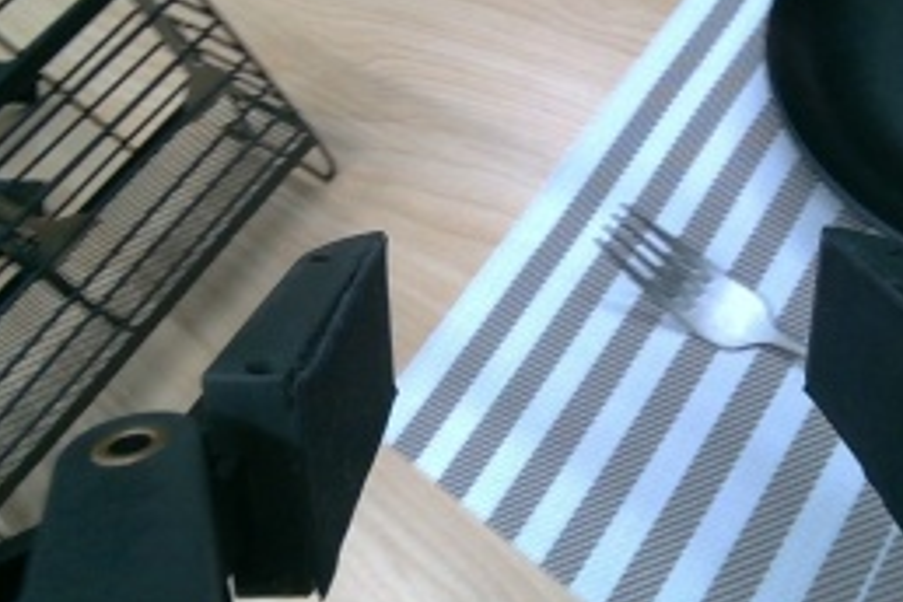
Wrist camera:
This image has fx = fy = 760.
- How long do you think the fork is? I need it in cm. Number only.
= 7.7
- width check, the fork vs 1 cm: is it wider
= yes
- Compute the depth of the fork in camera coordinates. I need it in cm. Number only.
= 26.2
